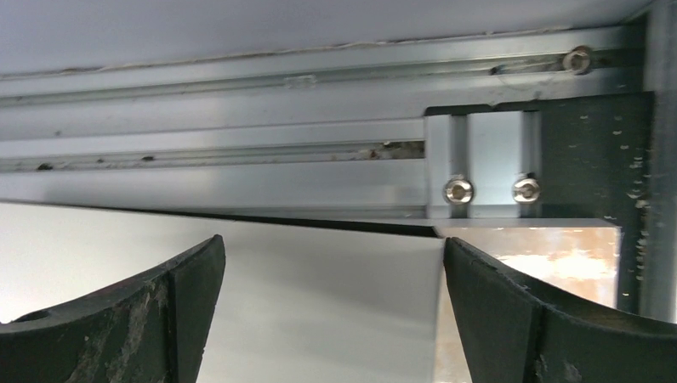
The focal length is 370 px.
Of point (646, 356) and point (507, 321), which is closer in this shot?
point (646, 356)

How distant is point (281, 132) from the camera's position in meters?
0.180

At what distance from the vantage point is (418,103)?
191 millimetres

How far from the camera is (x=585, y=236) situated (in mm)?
142

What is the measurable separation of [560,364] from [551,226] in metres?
0.088

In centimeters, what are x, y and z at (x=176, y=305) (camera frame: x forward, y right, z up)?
(10.5, -4.6, -3.3)

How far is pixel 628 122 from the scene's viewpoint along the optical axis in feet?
0.484

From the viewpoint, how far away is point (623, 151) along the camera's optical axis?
14.9cm

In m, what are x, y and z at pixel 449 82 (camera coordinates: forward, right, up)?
(0.188, 0.057, 0.056)

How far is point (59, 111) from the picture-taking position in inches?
8.86

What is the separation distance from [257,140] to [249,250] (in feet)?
0.177

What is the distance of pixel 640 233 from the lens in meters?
0.150

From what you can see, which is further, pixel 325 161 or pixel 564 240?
pixel 325 161

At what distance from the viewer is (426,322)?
15.5 cm

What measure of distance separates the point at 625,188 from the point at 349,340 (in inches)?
5.27

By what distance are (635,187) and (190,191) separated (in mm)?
203

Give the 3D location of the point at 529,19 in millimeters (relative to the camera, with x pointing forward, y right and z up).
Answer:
(166, 87, 78)

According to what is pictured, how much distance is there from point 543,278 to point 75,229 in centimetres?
21.3

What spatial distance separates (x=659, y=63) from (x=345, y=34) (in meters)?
0.133

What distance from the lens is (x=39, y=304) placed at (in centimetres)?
19.0

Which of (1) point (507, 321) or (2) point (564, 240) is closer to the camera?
(1) point (507, 321)

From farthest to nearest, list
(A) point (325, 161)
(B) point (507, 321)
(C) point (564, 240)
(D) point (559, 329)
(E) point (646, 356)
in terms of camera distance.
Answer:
(A) point (325, 161), (C) point (564, 240), (B) point (507, 321), (D) point (559, 329), (E) point (646, 356)

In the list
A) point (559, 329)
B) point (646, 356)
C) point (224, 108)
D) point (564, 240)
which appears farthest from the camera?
point (224, 108)
